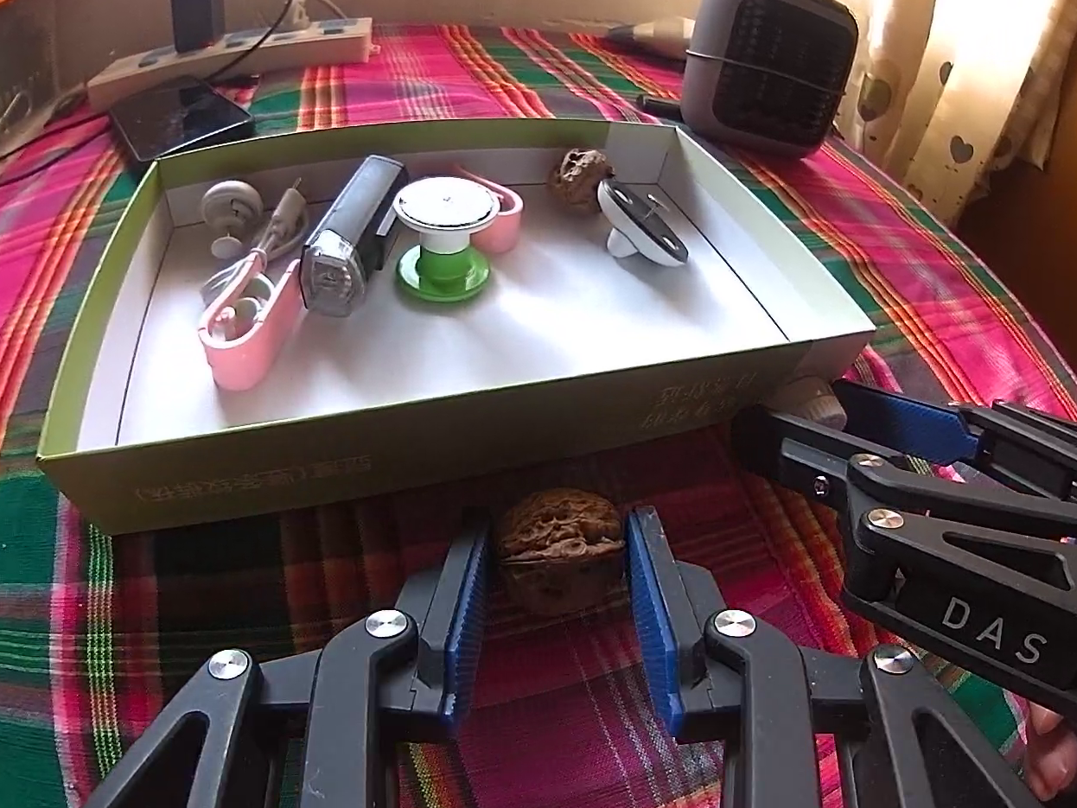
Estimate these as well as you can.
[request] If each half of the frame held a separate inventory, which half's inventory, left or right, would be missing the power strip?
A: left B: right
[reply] B: right
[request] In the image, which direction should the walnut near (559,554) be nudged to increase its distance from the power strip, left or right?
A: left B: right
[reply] B: right
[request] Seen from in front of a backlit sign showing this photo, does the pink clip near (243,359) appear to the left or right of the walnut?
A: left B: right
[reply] A: left
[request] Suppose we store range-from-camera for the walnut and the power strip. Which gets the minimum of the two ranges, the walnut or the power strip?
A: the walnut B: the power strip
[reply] A: the walnut
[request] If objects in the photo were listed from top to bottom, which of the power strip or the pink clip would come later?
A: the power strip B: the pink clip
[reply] B: the pink clip
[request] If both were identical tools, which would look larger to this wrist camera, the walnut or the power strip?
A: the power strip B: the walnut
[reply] B: the walnut
